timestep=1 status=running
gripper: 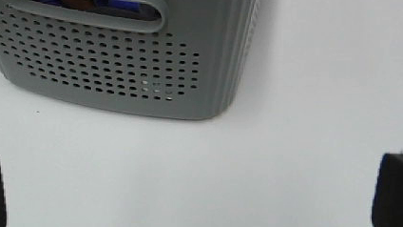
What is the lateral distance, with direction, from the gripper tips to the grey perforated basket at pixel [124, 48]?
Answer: left: 0.047 meters
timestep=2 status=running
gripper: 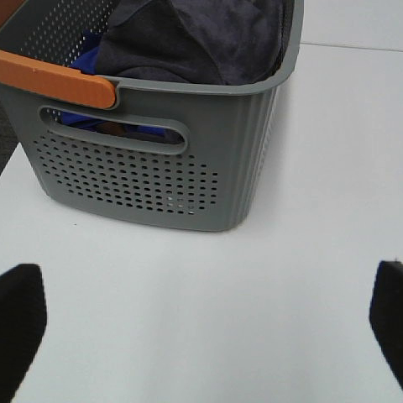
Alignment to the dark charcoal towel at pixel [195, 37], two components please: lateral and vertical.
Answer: left: 0.010 meters / up: 0.059 meters
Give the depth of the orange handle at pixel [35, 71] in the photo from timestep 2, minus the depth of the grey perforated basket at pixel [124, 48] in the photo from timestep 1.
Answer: -0.070 meters
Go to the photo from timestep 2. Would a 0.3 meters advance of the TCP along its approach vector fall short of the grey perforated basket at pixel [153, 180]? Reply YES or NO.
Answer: NO
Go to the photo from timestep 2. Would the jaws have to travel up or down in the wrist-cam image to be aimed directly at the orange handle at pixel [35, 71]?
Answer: up
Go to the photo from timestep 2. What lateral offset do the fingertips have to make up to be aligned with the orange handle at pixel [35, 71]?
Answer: left: 0.117 meters
